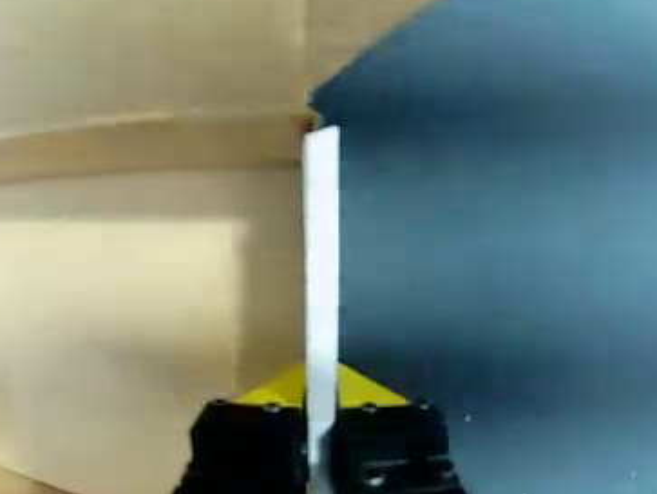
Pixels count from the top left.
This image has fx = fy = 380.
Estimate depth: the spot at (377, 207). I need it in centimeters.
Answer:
11.0
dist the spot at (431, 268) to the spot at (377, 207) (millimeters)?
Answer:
25
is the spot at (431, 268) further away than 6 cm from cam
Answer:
Yes
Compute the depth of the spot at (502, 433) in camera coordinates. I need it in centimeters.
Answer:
12.1
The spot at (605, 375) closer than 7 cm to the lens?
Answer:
No
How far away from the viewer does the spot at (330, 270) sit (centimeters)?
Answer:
7.0
